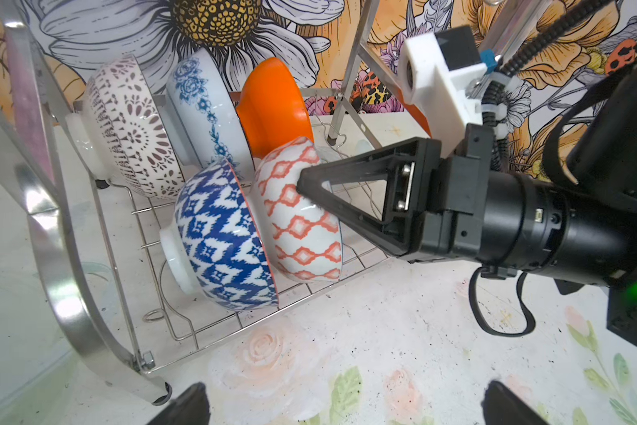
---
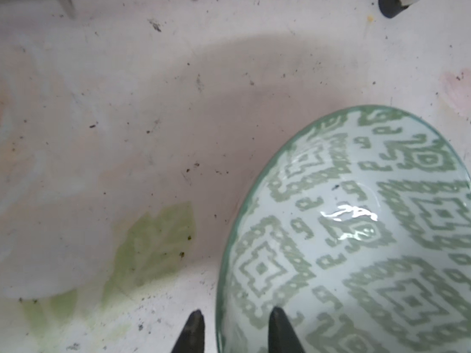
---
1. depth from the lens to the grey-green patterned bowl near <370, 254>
5.6 inches
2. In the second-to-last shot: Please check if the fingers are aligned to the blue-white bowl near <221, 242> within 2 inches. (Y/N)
N
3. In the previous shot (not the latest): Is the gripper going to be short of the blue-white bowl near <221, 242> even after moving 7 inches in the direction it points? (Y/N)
N
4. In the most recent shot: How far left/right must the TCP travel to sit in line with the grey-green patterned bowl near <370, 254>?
2.6 inches to the right
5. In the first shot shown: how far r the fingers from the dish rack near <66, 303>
5.2 inches
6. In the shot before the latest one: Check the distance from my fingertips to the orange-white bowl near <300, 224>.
4.5 inches
